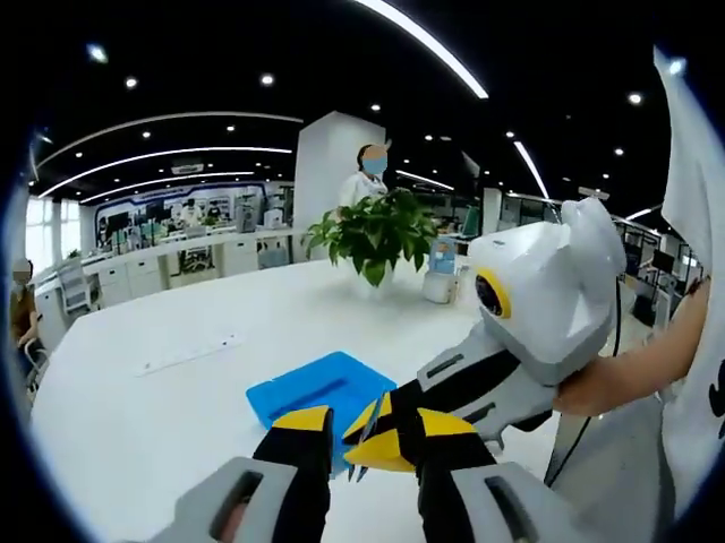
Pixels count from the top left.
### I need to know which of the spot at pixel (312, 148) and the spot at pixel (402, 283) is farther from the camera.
spot at pixel (312, 148)

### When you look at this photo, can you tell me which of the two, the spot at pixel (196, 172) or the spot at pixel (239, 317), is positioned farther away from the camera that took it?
spot at pixel (196, 172)

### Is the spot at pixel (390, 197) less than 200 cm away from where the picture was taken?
Yes

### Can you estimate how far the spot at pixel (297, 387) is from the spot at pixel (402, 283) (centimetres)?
64.9

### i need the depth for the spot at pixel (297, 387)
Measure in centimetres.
31.0

